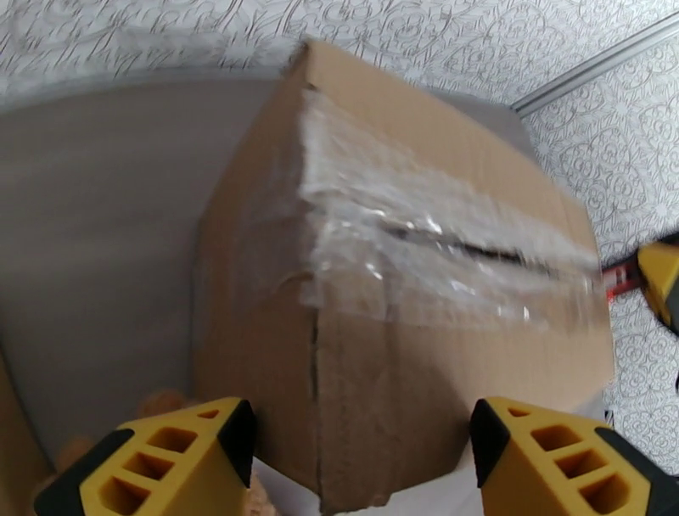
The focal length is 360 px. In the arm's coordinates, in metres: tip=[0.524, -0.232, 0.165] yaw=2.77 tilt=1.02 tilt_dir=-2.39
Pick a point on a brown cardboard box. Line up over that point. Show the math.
Brown cardboard box: pixel (361, 400)
Where the gripper would land: (368, 422)
Gap right in the picture ≈ -0.014 m
Gap up in the picture ≈ 0.008 m
Picture right, in the arm's axes = (cos(yaw), sin(yaw)) = (cos(2.77), sin(2.77)) = (-0.932, 0.363)
Picture up, in the arm's axes = (-sin(yaw), cos(yaw)) = (-0.363, -0.932)
Move = gap right × picture right + gap up × picture up = -0.014 × (-0.932, 0.363) + 0.008 × (-0.363, -0.932) = (0.010, -0.013) m
Goal = tip + move = (0.524, -0.232) + (0.010, -0.013) = (0.534, -0.245) m
Distance to move = √(0.010² + (-0.013)²) = 0.016 m
Already lined up (within 0.02 m)? 0.016 < 0.02, so yes
